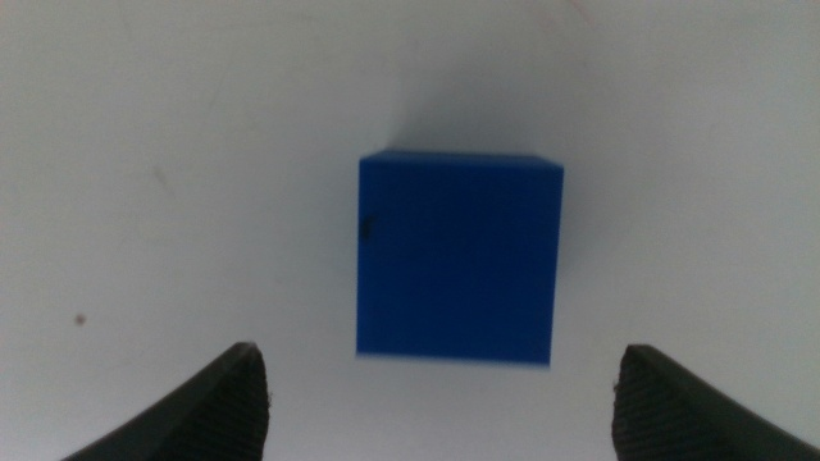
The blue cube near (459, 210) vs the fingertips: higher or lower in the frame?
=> Higher
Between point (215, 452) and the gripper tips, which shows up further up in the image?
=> The gripper tips
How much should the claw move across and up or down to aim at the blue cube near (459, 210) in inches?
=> 0.2in to the right and 1.1in up
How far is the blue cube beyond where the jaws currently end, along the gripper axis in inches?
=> Approx. 1.4in
